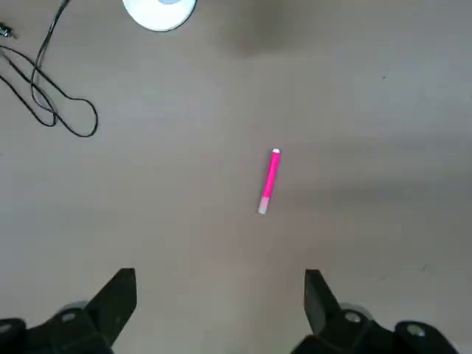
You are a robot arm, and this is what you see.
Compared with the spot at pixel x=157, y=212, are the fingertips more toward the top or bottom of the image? Bottom.
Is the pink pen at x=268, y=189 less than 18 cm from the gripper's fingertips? No.
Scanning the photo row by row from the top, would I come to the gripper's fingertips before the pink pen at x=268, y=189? No.
